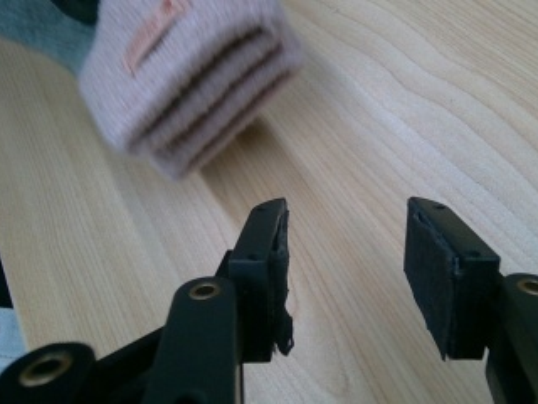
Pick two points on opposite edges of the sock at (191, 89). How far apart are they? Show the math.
Actual size ≈ 7.7 cm
Edge pixels: (79, 89), (278, 89)
Size in the image = 278 - 79 = 199 px
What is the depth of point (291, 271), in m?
0.163
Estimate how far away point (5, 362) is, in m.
0.187
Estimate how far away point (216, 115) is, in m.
0.141
